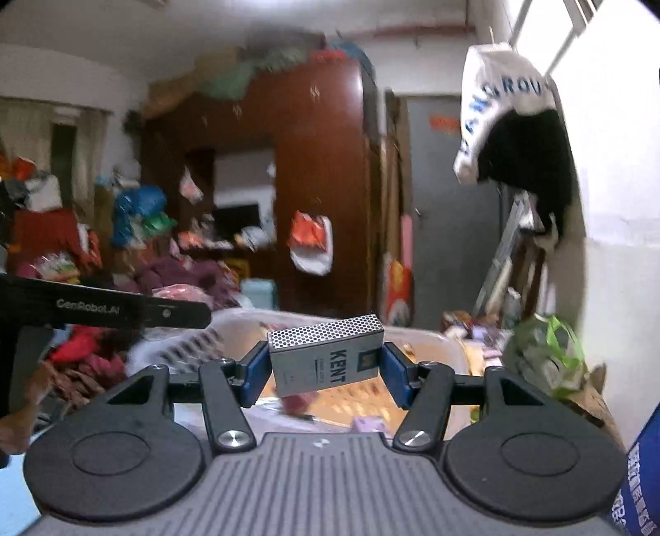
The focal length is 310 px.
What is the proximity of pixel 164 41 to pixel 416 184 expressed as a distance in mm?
3255

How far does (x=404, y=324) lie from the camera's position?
253.3cm

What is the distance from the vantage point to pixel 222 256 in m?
2.86

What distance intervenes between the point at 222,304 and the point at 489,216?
7.238 feet

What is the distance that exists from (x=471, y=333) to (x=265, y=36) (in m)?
3.11

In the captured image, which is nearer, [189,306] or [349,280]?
[189,306]

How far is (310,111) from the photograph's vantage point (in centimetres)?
229.5

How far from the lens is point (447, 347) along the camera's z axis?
0.28 metres

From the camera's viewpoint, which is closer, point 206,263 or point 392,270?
point 206,263

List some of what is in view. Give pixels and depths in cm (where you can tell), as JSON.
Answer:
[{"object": "white wall", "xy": [611, 206]}, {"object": "tall brown wardrobe", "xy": [322, 173], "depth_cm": 236.4}, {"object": "grey Kent box", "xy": [324, 357], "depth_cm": 12.8}]

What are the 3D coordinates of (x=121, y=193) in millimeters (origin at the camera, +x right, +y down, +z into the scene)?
(-2306, -934, 2812)

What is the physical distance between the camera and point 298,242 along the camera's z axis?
96.26 inches

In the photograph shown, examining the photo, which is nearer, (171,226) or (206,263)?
(206,263)

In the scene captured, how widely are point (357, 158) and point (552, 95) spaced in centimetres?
157.1

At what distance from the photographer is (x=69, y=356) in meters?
0.76

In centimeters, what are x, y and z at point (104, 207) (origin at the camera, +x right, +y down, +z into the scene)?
(-260.3, -81.5, 285.6)

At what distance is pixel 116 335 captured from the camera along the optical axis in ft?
2.76

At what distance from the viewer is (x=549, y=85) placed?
85.6cm
